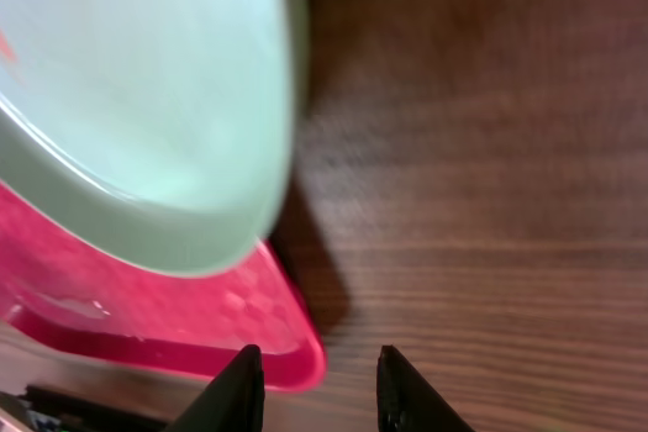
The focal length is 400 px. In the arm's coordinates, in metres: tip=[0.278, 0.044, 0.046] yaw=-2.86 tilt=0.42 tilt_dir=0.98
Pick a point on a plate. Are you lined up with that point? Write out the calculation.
Plate: pixel (116, 99)
Going straight down, the gripper lands at: (376, 215)
Offset right in the image: about -0.096 m
Offset up in the image: about 0.030 m
Image right, in the arm's axes = (cos(yaw), sin(yaw)) = (cos(-2.86), sin(-2.86)) = (-0.961, -0.278)
Image up, in the arm's axes = (-sin(yaw), cos(yaw)) = (0.278, -0.961)
Move = offset right * image right + offset up * image up = -0.096 * (-0.961, -0.278) + 0.030 * (0.278, -0.961) = (0.101, -0.002) m
Goal = tip + move = (0.278, 0.044) + (0.101, -0.002) = (0.379, 0.042) m
Length of the move = sqrt(0.101^2 + (-0.002)^2) = 0.101 m
Lined up (within 0.02 m)? 0.101 >= 0.02, so no
